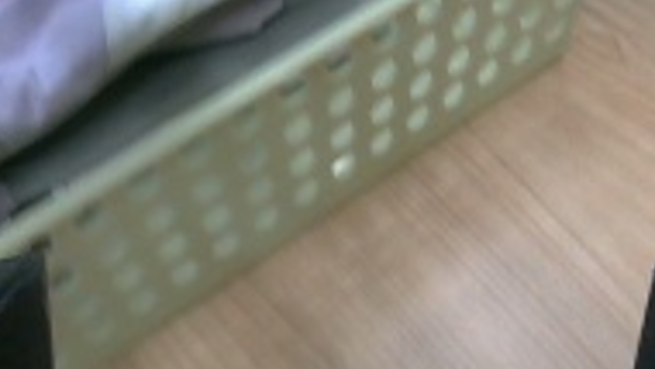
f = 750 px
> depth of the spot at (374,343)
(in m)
Around 0.224 metres
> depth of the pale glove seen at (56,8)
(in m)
Around 0.218 metres
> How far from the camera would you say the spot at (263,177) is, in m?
Around 0.210 metres
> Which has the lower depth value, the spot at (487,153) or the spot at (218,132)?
The spot at (218,132)
